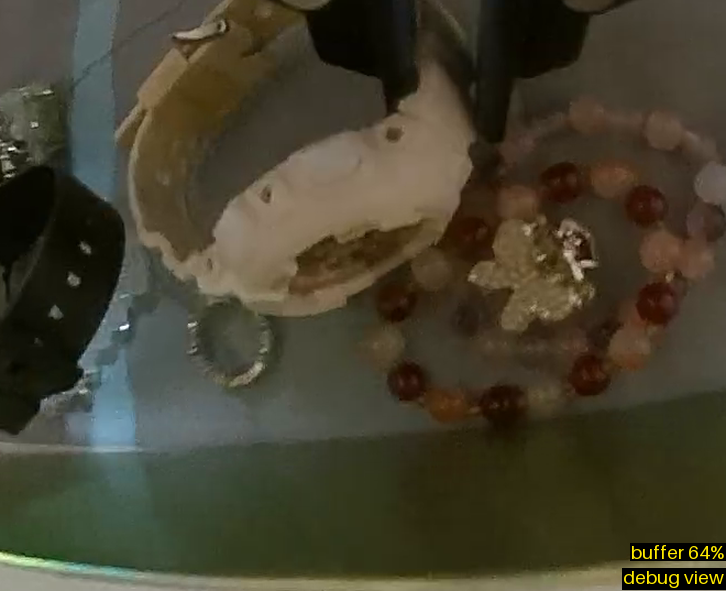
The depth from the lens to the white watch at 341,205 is 10.4cm.
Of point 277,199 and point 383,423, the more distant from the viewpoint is point 383,423.
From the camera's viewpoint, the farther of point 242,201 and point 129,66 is point 129,66.
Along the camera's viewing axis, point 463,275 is 13.0cm out.
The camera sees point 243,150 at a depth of 14.7cm.
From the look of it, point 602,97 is 12.0cm from the camera.
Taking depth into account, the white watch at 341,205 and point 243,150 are 5.3cm apart.
